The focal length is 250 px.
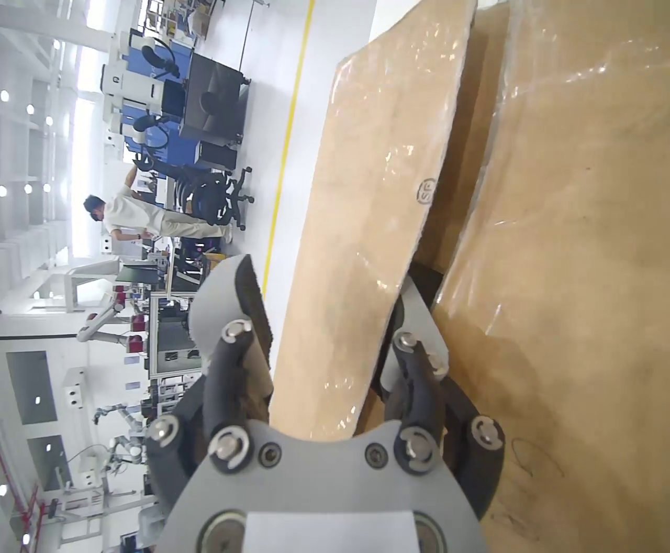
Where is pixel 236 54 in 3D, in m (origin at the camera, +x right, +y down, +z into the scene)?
(-1.249, -3.107, 3.272)

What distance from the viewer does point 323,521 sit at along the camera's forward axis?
0.05m

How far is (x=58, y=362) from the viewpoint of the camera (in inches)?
184.83

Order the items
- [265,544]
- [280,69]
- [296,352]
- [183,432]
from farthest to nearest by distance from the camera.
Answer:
[280,69] > [296,352] > [183,432] > [265,544]

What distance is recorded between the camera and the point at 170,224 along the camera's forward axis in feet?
9.41

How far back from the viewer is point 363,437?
63 millimetres

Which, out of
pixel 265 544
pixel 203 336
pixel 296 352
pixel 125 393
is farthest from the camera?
pixel 125 393

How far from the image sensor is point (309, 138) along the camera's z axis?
1.73 metres

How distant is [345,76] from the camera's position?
0.503 feet

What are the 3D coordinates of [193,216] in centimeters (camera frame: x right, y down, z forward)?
(-159.2, -75.4, 295.7)

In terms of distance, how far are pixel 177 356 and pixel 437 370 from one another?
3.64 m

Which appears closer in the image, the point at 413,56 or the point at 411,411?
the point at 411,411

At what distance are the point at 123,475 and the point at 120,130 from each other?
531.2 cm

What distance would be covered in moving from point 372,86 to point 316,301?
0.419ft

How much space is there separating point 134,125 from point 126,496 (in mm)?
5636

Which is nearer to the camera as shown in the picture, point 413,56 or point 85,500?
point 413,56

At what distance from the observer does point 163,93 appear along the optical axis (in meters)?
2.64

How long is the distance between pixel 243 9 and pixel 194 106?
75.64 inches

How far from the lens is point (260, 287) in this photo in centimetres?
232.8

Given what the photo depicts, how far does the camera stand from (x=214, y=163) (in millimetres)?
3050

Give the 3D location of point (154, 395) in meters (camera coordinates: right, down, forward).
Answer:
(-3.187, 2.147, 4.455)

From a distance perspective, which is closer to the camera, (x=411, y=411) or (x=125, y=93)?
(x=411, y=411)

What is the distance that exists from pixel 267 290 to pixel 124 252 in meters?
5.16
